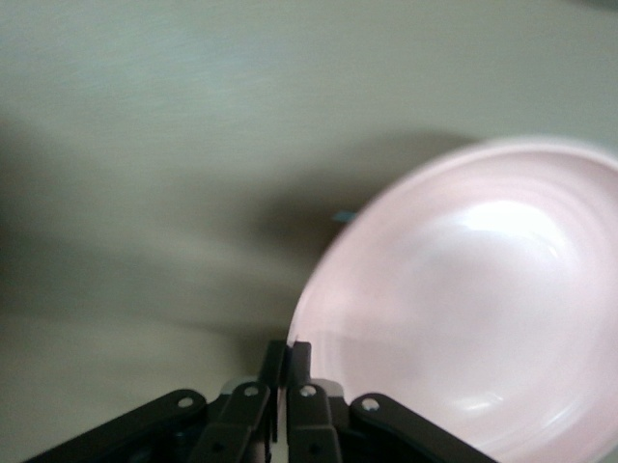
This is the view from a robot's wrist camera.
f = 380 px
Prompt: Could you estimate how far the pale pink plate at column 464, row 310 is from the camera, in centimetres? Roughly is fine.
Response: approximately 18 cm

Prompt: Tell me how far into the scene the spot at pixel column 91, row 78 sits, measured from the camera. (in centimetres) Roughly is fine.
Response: approximately 16 cm

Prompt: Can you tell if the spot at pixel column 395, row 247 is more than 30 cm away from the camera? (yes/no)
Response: no

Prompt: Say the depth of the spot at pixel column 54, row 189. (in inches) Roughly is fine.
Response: approximately 7 in

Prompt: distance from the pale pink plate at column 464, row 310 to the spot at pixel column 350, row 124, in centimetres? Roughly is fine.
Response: approximately 11 cm

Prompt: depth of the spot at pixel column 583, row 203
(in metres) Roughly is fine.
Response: approximately 0.16 m

